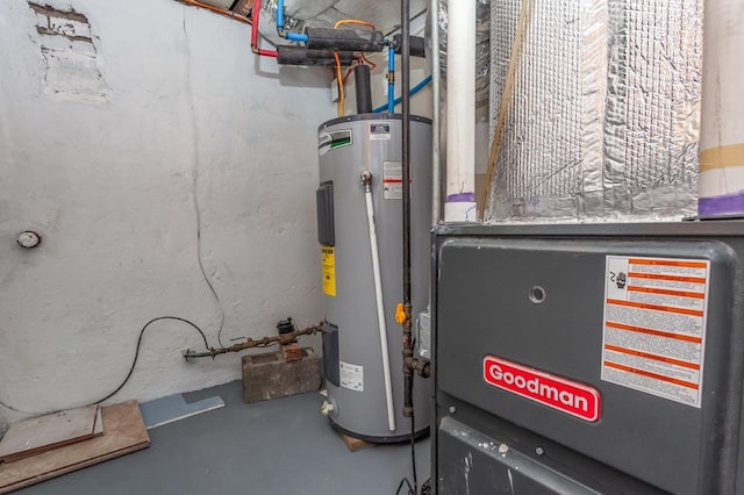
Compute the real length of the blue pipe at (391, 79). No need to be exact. 1 foot
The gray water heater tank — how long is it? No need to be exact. 4 feet
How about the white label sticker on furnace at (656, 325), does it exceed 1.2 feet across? no
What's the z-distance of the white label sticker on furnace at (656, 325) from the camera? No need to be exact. 2 feet
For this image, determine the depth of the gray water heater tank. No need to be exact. 5 feet
